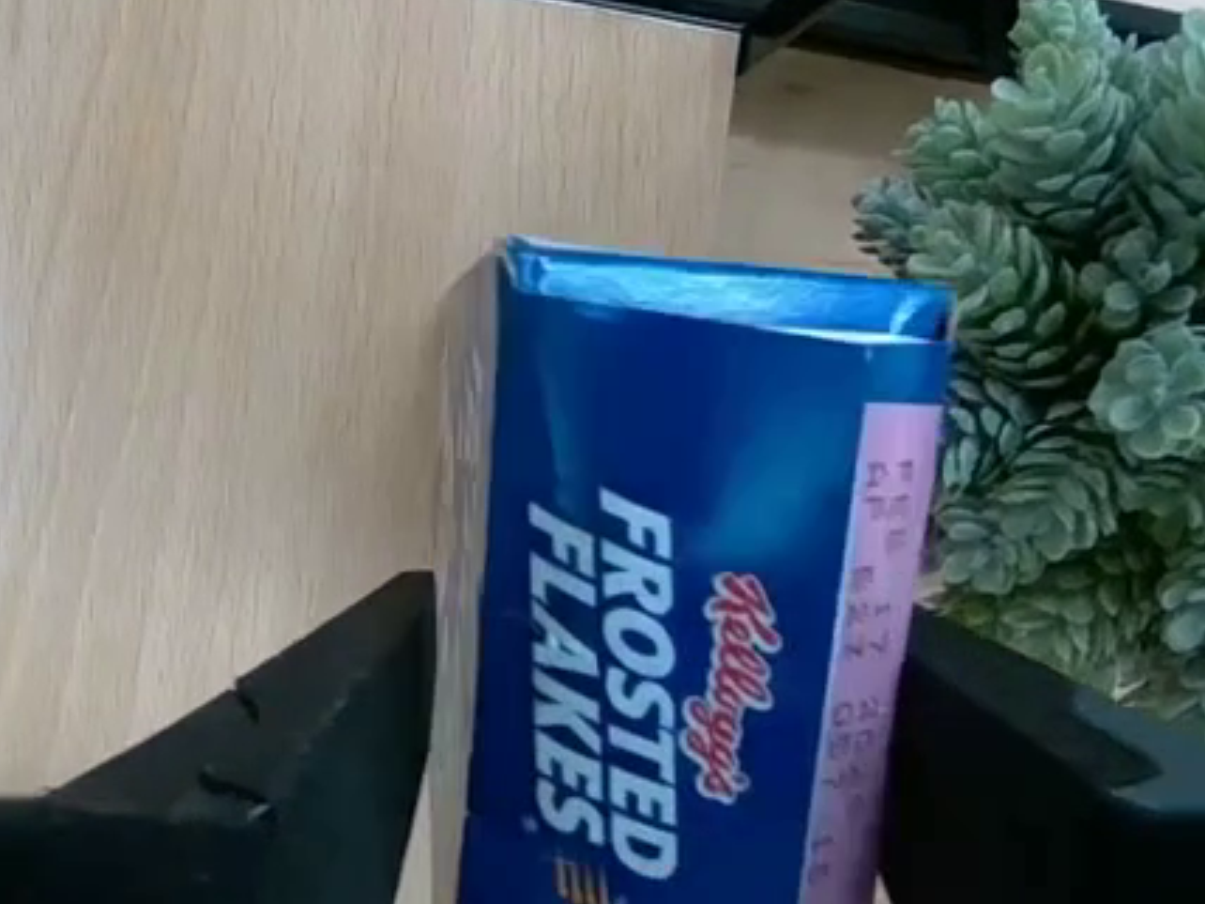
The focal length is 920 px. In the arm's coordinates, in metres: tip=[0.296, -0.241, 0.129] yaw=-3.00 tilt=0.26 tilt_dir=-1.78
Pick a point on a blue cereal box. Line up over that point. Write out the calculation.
Blue cereal box: pixel (685, 604)
Where the gripper would land: (635, 604)
Gap right in the picture: about -0.004 m
Gap up in the picture: about 0.011 m
Picture right, in the arm's axes = (cos(yaw), sin(yaw)) = (cos(-3.00), sin(-3.00)) = (-0.990, -0.141)
Picture up, in the arm's axes = (-sin(yaw), cos(yaw)) = (0.141, -0.990)
Move = gap right * picture right + gap up * picture up = -0.004 * (-0.990, -0.141) + 0.011 * (0.141, -0.990) = (0.006, -0.010) m
Target = tip + move = (0.296, -0.241) + (0.006, -0.010) = (0.302, -0.251) m
Length of the move = sqrt(0.006^2 + (-0.010)^2) = 0.012 m
Lined up before the move (within 0.02 m)? 0.012 < 0.02, so yes
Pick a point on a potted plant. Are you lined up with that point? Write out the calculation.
Potted plant: pixel (1164, 336)
Where the gripper would land: (635, 604)
Gap right in the picture: about 0.079 m
Gap up in the picture: about 0.032 m
Picture right, in the arm's axes = (cos(yaw), sin(yaw)) = (cos(-3.00), sin(-3.00)) = (-0.990, -0.141)
Picture up, in the arm's axes = (-sin(yaw), cos(yaw)) = (0.141, -0.990)
Move = gap right * picture right + gap up * picture up = 0.079 * (-0.990, -0.141) + 0.032 * (0.141, -0.990) = (-0.074, -0.043) m
Target = tip + move = (0.296, -0.241) + (-0.074, -0.043) = (0.222, -0.284) m
Length of the move = sqrt((-0.074)^2 + (-0.043)^2) = 0.086 m
Lined up (within 0.02 m)? 0.086 >= 0.02, so no
